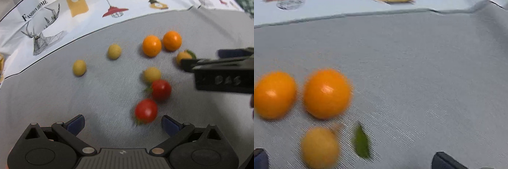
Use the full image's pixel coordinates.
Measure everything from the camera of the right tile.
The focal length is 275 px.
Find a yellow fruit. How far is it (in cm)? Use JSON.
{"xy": [320, 148], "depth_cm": 18.3}
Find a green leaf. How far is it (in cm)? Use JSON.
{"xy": [362, 145], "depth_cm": 19.9}
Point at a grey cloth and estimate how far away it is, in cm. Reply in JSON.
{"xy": [480, 82], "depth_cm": 22.6}
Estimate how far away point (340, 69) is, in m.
0.255
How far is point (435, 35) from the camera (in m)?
0.275
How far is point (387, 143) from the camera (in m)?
0.198
